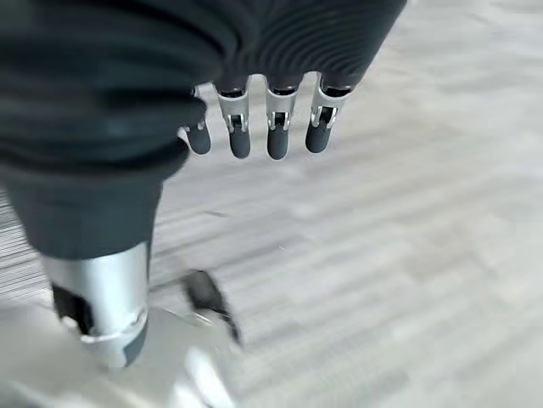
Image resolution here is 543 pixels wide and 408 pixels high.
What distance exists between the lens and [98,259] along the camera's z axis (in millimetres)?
69

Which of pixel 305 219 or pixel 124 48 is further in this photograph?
pixel 305 219

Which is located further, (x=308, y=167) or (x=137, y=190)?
(x=308, y=167)

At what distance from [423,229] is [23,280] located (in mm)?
864

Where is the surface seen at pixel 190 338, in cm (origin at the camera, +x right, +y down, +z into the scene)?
(-3.9, 6.9, 15.3)

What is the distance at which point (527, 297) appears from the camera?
68.9cm

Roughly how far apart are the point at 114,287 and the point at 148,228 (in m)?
0.019

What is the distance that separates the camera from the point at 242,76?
96 millimetres

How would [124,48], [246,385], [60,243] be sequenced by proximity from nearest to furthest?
[124,48] < [60,243] < [246,385]

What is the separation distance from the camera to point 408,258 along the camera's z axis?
25.50 inches

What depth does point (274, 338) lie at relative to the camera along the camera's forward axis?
558 mm

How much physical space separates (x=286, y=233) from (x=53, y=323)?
50.2 cm

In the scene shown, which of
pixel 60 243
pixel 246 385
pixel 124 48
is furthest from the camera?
pixel 246 385

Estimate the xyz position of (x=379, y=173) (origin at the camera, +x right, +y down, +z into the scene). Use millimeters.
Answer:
(307, -108, 679)

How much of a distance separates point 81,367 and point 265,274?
46.9 centimetres

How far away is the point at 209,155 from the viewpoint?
602 mm

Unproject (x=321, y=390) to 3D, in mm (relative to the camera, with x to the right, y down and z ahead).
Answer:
(132, 360, 557)

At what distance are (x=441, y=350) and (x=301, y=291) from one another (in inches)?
14.24

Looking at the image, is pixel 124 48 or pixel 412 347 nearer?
pixel 124 48

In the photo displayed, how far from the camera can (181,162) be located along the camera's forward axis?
0.072 meters

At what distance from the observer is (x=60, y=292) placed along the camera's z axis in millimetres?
77

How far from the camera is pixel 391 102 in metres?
0.733
